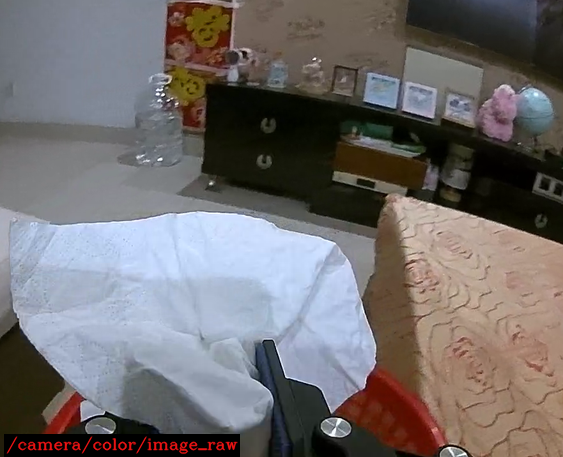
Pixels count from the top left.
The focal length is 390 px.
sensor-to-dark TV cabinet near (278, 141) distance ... 143.5 centimeters.
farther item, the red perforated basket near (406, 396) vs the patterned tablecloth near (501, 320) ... The patterned tablecloth.
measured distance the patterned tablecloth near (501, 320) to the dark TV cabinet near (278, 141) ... 114.2 centimeters.
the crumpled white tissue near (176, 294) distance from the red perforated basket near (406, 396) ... 16.0 centimeters.
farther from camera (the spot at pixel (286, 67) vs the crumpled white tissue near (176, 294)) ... The spot at pixel (286, 67).
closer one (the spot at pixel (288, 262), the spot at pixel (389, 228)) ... The spot at pixel (288, 262).
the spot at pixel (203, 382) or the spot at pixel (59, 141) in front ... The spot at pixel (203, 382).
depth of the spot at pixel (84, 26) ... 176.7 centimeters.
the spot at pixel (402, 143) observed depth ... 144.7 centimeters.
